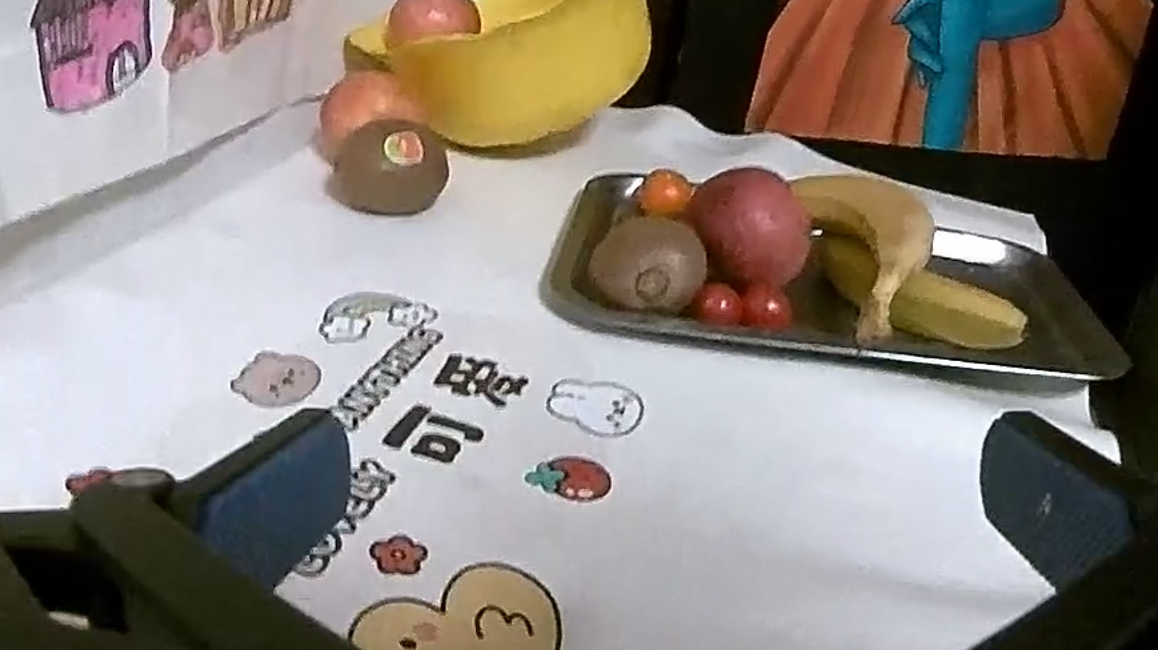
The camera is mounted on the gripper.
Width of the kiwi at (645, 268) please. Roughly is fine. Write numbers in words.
Six centimetres
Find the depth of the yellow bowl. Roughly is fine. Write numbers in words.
Sixty centimetres
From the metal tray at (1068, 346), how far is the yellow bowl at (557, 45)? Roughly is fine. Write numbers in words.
Thirty-five centimetres
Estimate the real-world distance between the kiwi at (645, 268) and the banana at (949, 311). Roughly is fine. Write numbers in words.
Sixteen centimetres
